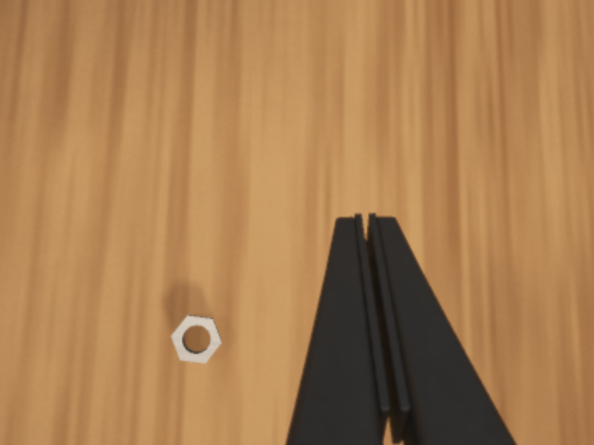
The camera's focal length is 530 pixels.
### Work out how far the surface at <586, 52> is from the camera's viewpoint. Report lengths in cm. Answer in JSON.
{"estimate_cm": 15}

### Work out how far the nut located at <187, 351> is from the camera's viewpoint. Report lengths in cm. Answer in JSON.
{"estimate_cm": 12}

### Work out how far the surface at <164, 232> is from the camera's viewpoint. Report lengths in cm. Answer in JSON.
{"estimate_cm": 12}

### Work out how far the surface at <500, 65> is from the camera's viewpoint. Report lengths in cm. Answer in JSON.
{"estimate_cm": 14}

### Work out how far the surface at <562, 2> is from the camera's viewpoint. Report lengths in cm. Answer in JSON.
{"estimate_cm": 15}

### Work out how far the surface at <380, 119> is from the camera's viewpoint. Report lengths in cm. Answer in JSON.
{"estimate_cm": 14}

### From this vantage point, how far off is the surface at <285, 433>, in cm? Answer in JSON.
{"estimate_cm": 12}

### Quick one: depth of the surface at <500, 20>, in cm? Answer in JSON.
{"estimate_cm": 14}

